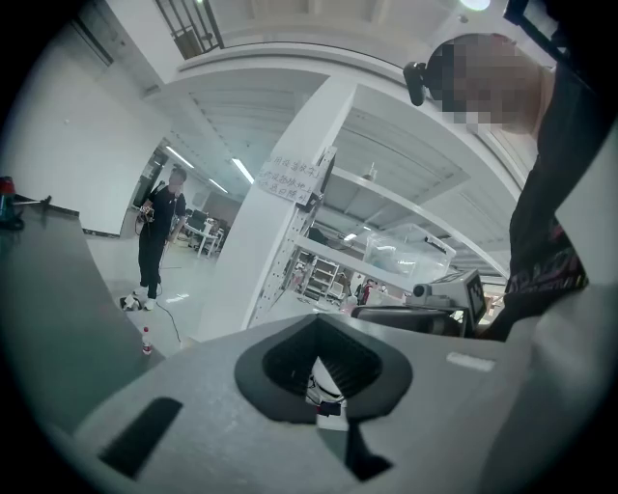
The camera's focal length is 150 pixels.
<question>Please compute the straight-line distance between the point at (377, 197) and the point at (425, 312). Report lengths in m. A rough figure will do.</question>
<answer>Close to 0.79 meters.</answer>
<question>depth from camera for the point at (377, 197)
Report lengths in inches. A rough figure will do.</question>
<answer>About 31 inches from the camera.</answer>
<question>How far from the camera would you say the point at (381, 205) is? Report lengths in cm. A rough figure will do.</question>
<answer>86 centimeters.</answer>
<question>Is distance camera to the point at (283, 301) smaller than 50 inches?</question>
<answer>Yep.</answer>
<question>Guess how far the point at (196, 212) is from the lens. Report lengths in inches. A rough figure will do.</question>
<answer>Roughly 143 inches.</answer>
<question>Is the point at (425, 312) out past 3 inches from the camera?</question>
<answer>Yep.</answer>
